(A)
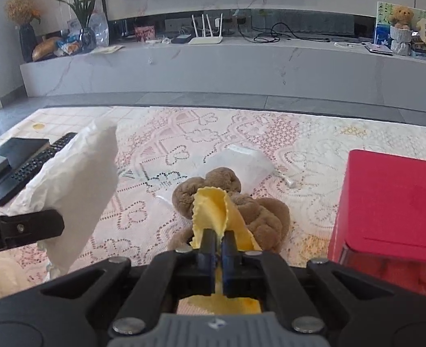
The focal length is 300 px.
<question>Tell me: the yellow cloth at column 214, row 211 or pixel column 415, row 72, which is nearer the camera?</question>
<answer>The yellow cloth at column 214, row 211.</answer>
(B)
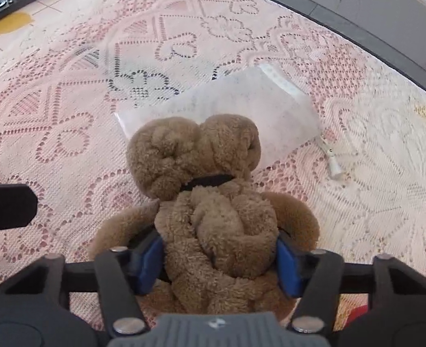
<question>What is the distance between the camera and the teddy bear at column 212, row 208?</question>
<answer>About 0.13 metres.</answer>
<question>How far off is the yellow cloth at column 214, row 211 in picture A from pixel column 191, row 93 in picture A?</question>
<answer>About 1.81 metres.</answer>
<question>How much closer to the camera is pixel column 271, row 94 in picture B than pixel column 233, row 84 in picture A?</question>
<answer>1.53 metres.</answer>
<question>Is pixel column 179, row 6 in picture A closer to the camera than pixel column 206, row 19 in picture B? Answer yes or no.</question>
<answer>No.</answer>
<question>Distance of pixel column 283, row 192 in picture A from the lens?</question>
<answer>About 0.38 metres.</answer>
